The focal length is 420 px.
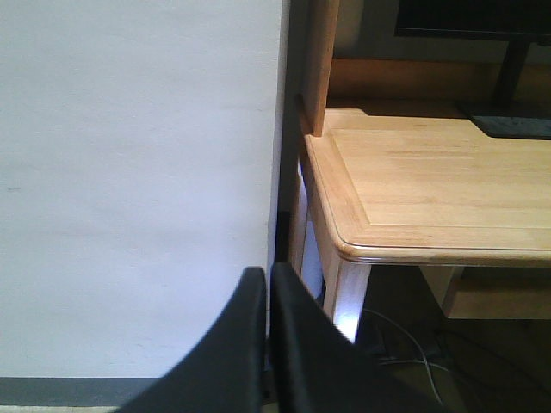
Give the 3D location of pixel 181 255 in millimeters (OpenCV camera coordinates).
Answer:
(-164, 129, 827)

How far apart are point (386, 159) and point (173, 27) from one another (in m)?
0.361

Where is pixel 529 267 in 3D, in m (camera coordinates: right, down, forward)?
(0.288, 0.086, 0.471)

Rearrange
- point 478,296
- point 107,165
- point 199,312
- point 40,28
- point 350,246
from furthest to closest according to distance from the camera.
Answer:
point 199,312 → point 107,165 → point 40,28 → point 478,296 → point 350,246

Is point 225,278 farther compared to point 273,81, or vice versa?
point 225,278

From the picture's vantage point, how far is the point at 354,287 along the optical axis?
50.9 centimetres

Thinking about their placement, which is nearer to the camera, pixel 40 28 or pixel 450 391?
pixel 40 28

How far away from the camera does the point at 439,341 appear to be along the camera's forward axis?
119.4cm

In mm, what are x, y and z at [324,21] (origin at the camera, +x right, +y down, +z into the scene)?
(86, -249, 636)

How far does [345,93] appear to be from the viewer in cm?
90.2

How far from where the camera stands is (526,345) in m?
1.224

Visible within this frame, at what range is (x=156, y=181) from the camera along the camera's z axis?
0.745 metres

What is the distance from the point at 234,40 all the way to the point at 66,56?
0.248m

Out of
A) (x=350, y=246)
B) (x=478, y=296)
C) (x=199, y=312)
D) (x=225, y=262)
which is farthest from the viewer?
(x=199, y=312)

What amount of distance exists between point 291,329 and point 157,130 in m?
0.654

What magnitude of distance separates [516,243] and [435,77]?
0.465 m

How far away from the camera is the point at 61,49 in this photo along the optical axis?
62.6 cm

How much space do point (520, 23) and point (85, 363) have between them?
1080mm

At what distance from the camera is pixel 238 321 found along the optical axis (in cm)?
8.8

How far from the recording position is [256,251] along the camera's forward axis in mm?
831

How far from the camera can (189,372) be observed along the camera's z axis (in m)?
0.070

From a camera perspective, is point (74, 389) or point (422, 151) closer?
point (422, 151)

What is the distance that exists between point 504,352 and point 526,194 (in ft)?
2.787
